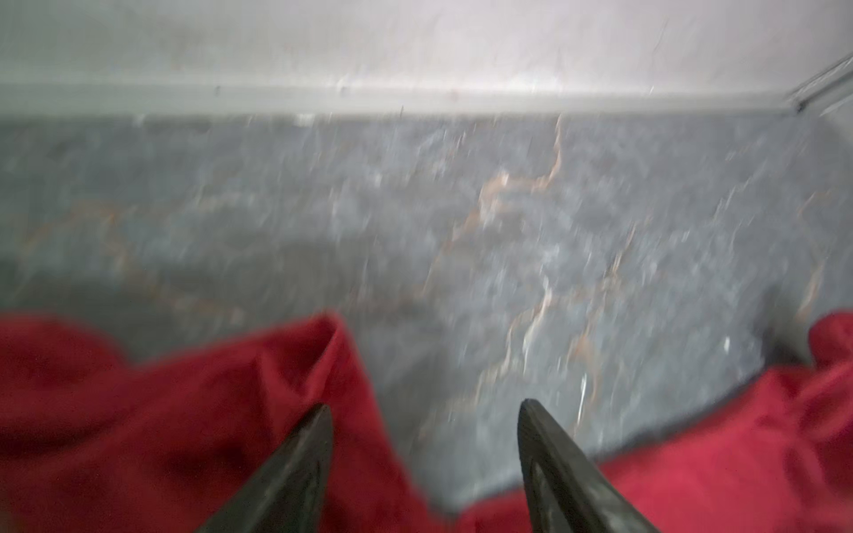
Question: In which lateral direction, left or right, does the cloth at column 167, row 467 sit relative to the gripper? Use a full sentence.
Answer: To line up with the cloth at column 167, row 467, the gripper must shift left.

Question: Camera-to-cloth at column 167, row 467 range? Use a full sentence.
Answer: Looking through the camera, the cloth at column 167, row 467 is about 0.087 metres away.

